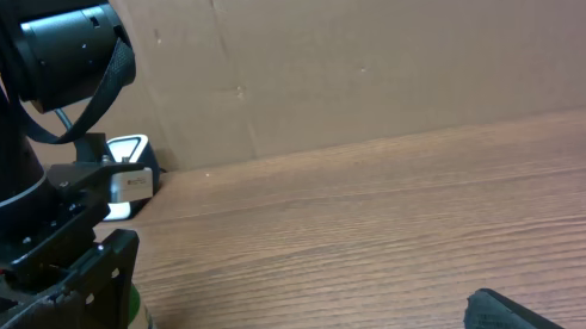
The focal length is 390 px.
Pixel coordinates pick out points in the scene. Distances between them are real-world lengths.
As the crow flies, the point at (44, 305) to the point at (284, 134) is 56.9 cm.
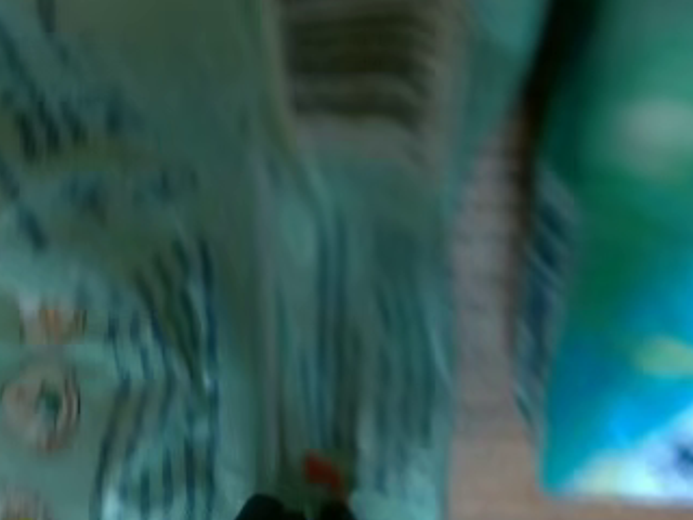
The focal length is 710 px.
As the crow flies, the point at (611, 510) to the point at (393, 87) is 9.8 cm.
